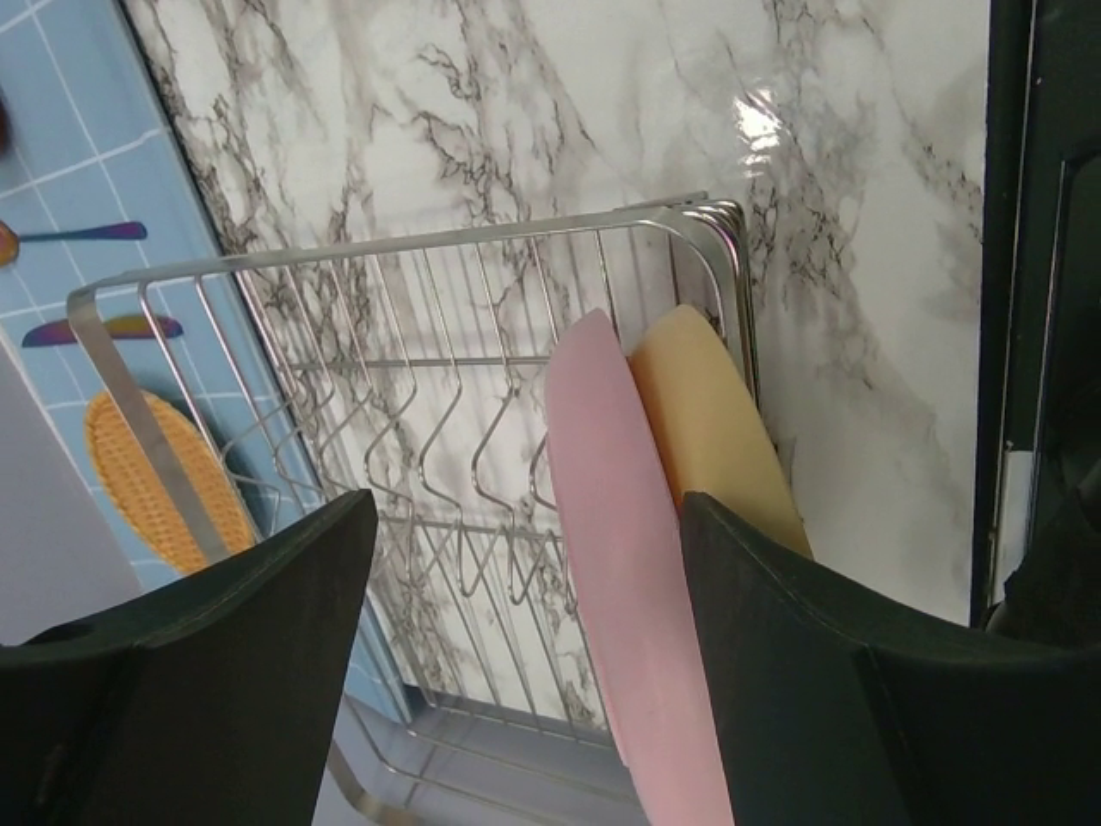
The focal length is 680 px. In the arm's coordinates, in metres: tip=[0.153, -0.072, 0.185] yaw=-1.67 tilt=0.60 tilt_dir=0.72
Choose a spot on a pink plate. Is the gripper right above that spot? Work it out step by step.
Pink plate: at (616, 511)
Going straight down, the gripper lands at: (585, 443)
Offset right in the image ≈ 0.014 m
Offset up in the image ≈ -0.011 m
Image right, in the arm's axes = (cos(yaw), sin(yaw)) = (cos(-1.67), sin(-1.67)) = (-0.099, -0.995)
Image up, in the arm's axes = (-sin(yaw), cos(yaw)) = (0.995, -0.099)
Move = offset right × image right + offset up × image up = 0.014 × (-0.099, -0.995) + (-0.011) × (0.995, -0.099) = (-0.012, -0.013) m
Target = tip + move = (0.153, -0.072) + (-0.012, -0.013) = (0.141, -0.085) m
Distance to move = √((-0.012)² + (-0.013)²) = 0.018 m
Lined up (within 0.02 m)? 0.018 < 0.02, so yes
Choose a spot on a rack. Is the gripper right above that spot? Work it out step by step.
Rack: at (406, 345)
Going straight down, the gripper lands at: (585, 443)
Offset right in the image ≈ -0.174 m
Offset up in the image ≈ -0.050 m (as if seen from straight overhead; perspective puts the point's pixel above the landing spot)
Image right, in the arm's axes = (cos(yaw), sin(yaw)) = (cos(-1.67), sin(-1.67)) = (-0.099, -0.995)
Image up, in the arm's axes = (-sin(yaw), cos(yaw)) = (0.995, -0.099)
Move = offset right × image right + offset up × image up = -0.174 × (-0.099, -0.995) + (-0.050) × (0.995, -0.099) = (-0.033, 0.178) m
Target = tip + move = (0.153, -0.072) + (-0.033, 0.178) = (0.120, 0.106) m
Distance to move = √((-0.033)² + 0.178²) = 0.181 m
Lined up (within 0.02 m)? 0.181 ≥ 0.02, so no
